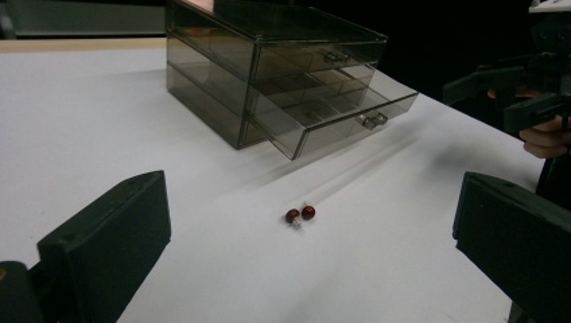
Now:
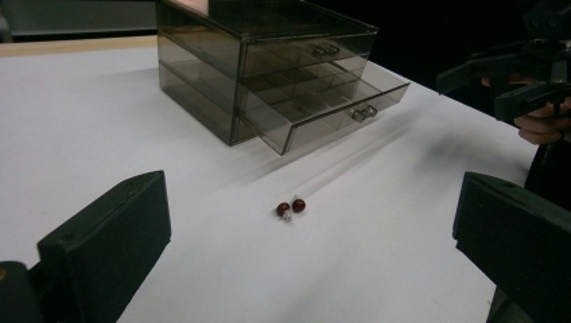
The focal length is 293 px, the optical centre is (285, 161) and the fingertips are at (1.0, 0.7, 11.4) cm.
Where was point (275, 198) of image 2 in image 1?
[284, 204]
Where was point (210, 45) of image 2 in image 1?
[221, 47]
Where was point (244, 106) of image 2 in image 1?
[254, 110]
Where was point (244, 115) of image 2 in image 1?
[254, 118]
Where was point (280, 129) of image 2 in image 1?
[292, 133]
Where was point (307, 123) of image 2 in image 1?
[320, 127]
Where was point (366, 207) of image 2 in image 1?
[375, 216]
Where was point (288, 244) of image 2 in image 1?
[297, 251]
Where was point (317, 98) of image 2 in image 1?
[326, 105]
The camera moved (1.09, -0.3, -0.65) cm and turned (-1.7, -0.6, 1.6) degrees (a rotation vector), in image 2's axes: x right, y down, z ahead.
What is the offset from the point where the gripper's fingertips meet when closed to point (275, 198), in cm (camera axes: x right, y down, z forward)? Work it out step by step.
Same point in image 1: (284, 204)
Lens distortion: small
Corrected for the turn = (284, 204) rotated by (1.7, 0.6, -1.6) degrees = (288, 195)
Parallax in x = 288 - 275 = 13 px
Pixels from centre = 288 - 285 = 3 px
Depth = (focal length · move right - pixels from centre · move ahead) / parallax = (293 · 1.09 - 3 · (-0.65)) / 13 = (319.37 - (-1.95)) / 13 = 321.32 / 13 = 24.7 cm
Right of the camera = (x - centre x) · depth / focal length = (275 - 285) · 24.7 / 293 = -0.8 cm
Down from the camera = (y - centre y) · depth / focal length = (198 - 161) · 24.7 / 293 = 3.1 cm
From the fingertips = (right, down, depth) - fingertips = (-0.8, 3.1, 24.7) - (1.0, 0.7, 11.4) = (-1.8, 2.4, 13.3) cm
Would the fingertips close on that exact spot? no
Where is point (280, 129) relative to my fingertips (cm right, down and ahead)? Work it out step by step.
Same point in image 1: (292, 133)
Lens distortion: small
Corrected for the turn = (292, 133) rotated by (1.7, 0.6, -1.6) degrees = (294, 124)
Parallax in x = 294 - 280 = 14 px
Pixels from centre = 294 - 285 = 9 px
Depth = (focal length · move right - pixels from centre · move ahead) / parallax = (293 · 1.09 - 9 · (-0.65)) / 14 = (319.37 - (-5.85)) / 14 = 325.22 / 14 = 23.2 cm
Right of the camera = (x - centre x) · depth / focal length = (280 - 285) · 23.2 / 293 = -0.4 cm
Down from the camera = (y - centre y) · depth / focal length = (129 - 161) · 23.2 / 293 = -2.5 cm
From the fingertips = (right, down, depth) - fingertips = (-0.4, -2.5, 23.2) - (1.0, 0.7, 11.4) = (-1.4, -3.2, 11.8) cm
Would the fingertips close on that exact spot? no
